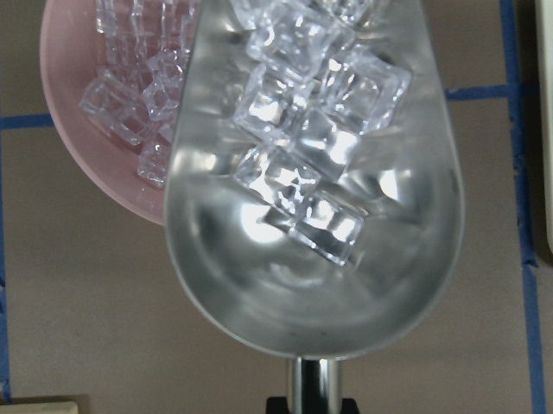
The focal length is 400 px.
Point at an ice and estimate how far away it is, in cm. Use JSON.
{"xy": [268, 172], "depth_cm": 15.3}
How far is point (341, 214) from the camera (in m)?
0.15
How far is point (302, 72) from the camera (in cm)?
16.8
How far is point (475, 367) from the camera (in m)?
0.29
